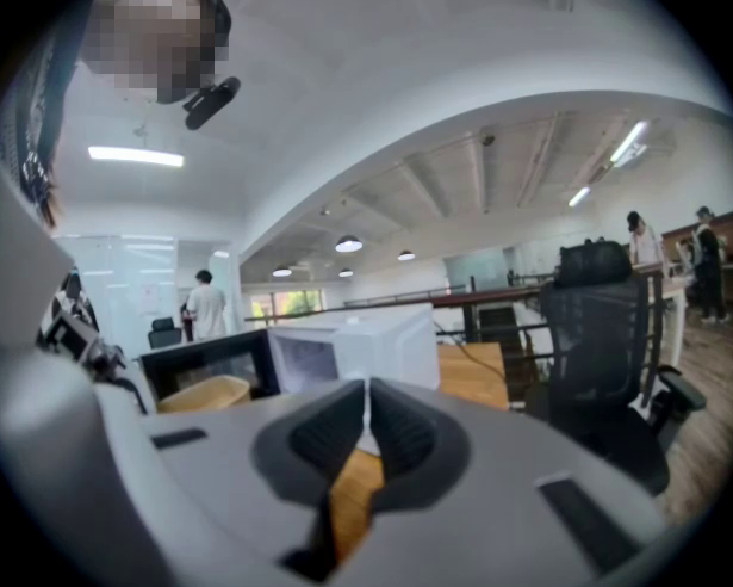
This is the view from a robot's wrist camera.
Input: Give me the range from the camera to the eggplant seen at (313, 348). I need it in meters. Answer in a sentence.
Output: The camera can't see the eggplant from here.
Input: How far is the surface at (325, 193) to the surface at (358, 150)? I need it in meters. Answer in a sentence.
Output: As the crow flies, the surface at (325, 193) to the surface at (358, 150) is 0.54 m.
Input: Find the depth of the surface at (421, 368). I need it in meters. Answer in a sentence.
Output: The z-distance from the camera to the surface at (421, 368) is 0.37 m.
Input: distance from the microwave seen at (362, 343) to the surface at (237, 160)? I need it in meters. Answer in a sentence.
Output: The distance of the microwave seen at (362, 343) from the surface at (237, 160) is about 3.74 m.
